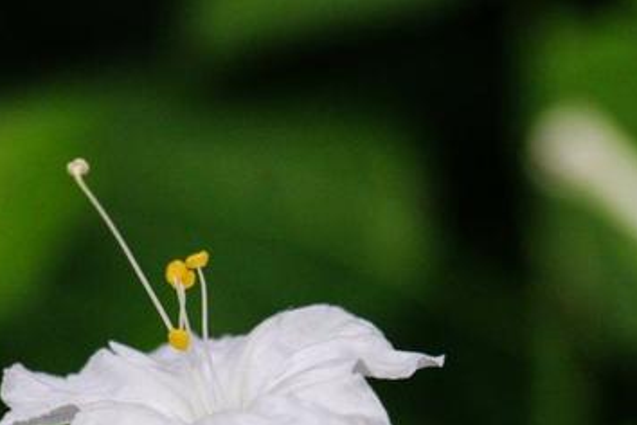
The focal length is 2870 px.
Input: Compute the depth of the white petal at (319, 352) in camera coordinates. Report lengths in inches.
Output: 8.6 inches
